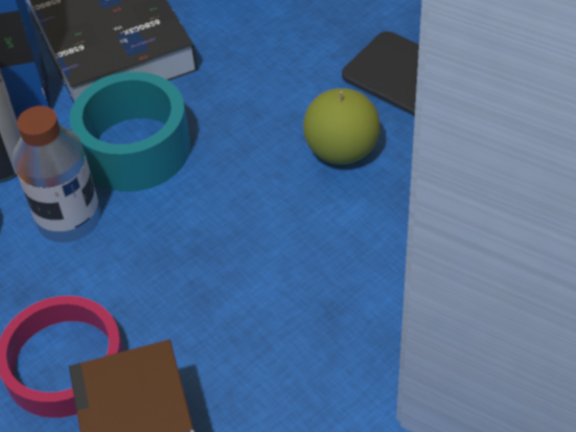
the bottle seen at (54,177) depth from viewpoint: 82.4 cm
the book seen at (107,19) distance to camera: 100.8 cm
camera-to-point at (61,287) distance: 85.7 cm
